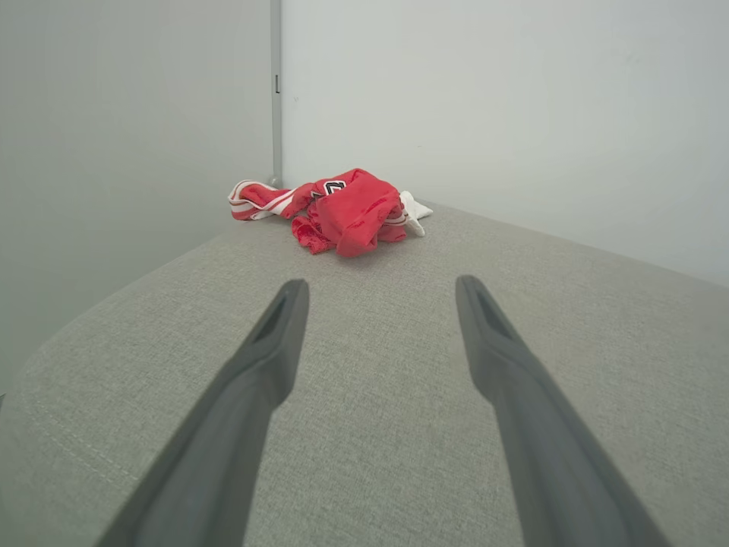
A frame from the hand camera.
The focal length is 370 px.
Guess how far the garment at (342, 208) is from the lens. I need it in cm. 35.7 centimeters
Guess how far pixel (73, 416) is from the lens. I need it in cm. 24.2 centimeters
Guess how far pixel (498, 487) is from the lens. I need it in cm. 20.9 centimeters
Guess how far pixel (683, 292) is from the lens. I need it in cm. 38.7 centimeters
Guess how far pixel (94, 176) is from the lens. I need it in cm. 54.8 centimeters
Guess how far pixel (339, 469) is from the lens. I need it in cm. 21.9 centimeters
